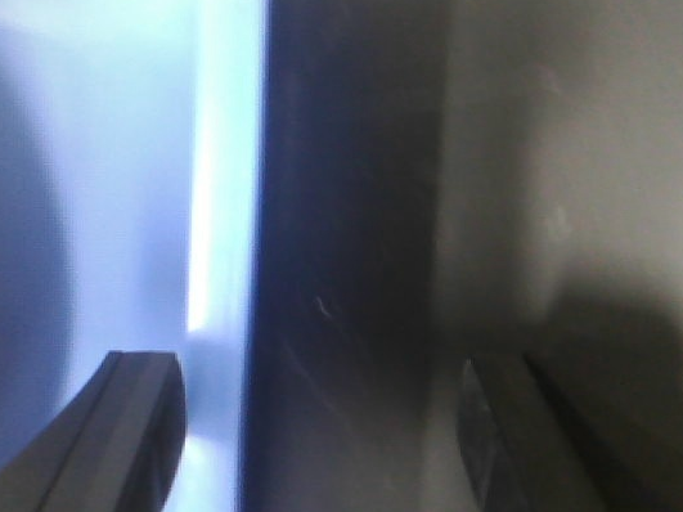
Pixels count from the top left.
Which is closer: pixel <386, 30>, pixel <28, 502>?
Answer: Pixel <28, 502>
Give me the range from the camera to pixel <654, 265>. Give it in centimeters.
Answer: 11.8 centimeters
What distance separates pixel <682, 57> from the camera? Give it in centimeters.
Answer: 12.5 centimeters
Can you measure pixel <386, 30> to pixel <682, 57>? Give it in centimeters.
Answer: 6.3 centimeters
